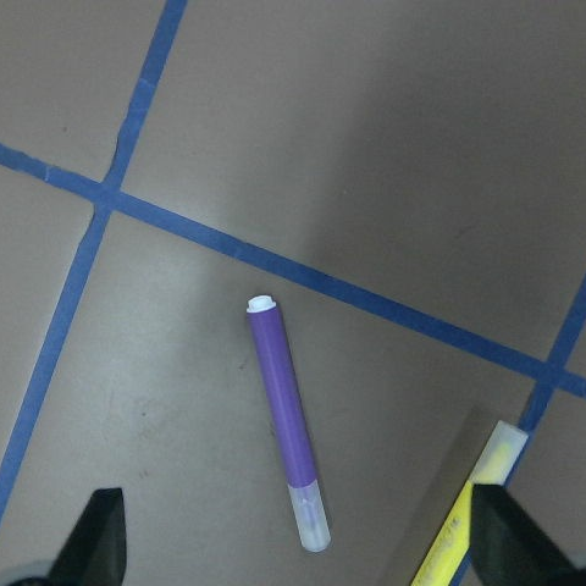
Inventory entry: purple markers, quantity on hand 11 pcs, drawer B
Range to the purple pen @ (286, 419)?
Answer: 0.276 metres
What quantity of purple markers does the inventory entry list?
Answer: 11 pcs
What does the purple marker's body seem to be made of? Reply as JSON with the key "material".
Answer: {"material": "plastic"}
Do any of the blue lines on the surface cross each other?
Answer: Yes, some of the blue lines cross each other.
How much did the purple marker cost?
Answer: Can't tell from the photo
